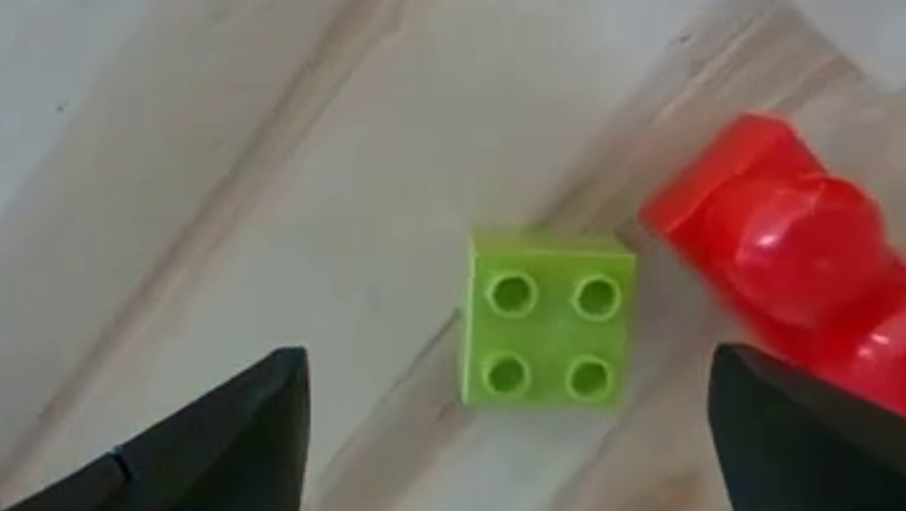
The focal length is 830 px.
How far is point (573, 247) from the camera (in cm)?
16.6
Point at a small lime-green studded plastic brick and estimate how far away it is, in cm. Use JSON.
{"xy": [550, 286], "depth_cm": 16.1}
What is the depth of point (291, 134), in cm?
17.0
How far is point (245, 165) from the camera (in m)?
0.17
